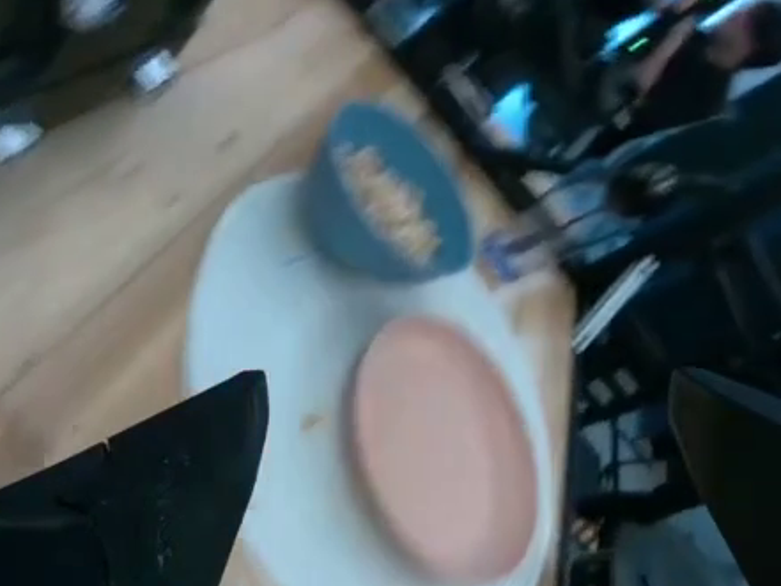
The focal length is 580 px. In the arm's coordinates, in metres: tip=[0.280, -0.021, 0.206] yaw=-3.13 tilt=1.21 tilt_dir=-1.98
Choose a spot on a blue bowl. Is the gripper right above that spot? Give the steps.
Blue bowl: pixel (367, 124)
Where the gripper would land: (36, 580)
Error right in the image ≈ 0.088 m
Error up in the image ≈ 0.333 m
Image right, in the arm's axes = (cos(yaw), sin(yaw)) = (cos(-3.13), sin(-3.13)) = (-1.000, -0.012)
Image up, in the arm's axes = (-sin(yaw), cos(yaw)) = (0.012, -1.000)
Move = error right × image right + error up × image up = 0.088 × (-1.000, -0.012) + 0.333 × (0.012, -1.000) = (-0.084, -0.334) m
New position = tip + move = (0.280, -0.021) + (-0.084, -0.334) = (0.196, -0.355) m
Length of the move = √((-0.084)² + (-0.334)²) = 0.344 m
Lined up (within 0.02 m)? 0.344 ≥ 0.02, so no
